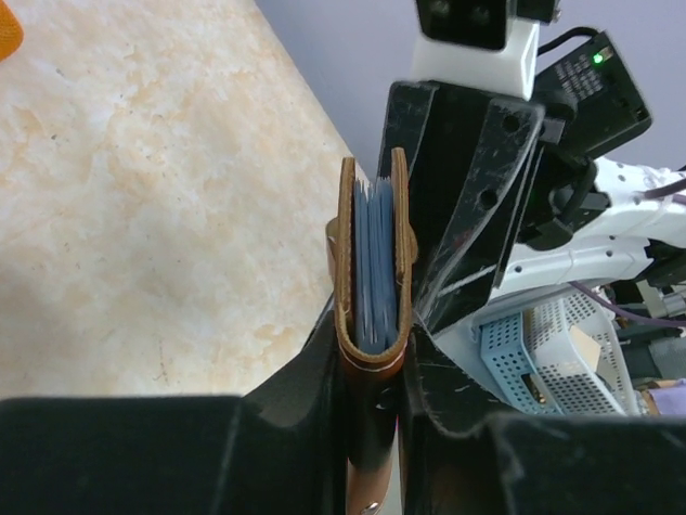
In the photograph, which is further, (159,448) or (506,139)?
(506,139)

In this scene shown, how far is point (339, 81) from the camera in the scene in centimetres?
73.1

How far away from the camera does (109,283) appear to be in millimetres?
330

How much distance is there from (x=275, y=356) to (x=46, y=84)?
0.277 meters

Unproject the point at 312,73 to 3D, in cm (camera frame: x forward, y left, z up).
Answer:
(73.3, 4.6, 28.7)

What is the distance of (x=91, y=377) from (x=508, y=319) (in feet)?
2.372

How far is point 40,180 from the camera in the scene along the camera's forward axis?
1.047ft

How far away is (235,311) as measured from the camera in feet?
1.357

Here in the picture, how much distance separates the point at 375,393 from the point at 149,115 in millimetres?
391

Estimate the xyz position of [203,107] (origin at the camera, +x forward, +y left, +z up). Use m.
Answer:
(0.482, 0.140, 0.151)

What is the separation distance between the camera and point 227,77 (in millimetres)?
536

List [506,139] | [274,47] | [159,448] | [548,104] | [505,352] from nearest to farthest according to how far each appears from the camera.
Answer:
[159,448]
[506,139]
[548,104]
[274,47]
[505,352]

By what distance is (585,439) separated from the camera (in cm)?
3.1

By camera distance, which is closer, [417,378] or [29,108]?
[417,378]

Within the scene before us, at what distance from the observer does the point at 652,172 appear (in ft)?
1.288

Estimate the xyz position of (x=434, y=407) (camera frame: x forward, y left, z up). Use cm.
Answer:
(7.2, -1.4, -2.3)

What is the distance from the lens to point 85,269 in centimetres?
32.0

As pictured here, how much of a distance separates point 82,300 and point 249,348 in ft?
0.468

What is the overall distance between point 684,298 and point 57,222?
40.16 inches

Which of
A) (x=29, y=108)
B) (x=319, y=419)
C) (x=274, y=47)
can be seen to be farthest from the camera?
(x=274, y=47)

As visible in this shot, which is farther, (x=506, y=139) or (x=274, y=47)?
(x=274, y=47)

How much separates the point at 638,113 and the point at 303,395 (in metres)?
0.259

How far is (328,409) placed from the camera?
0.236 ft
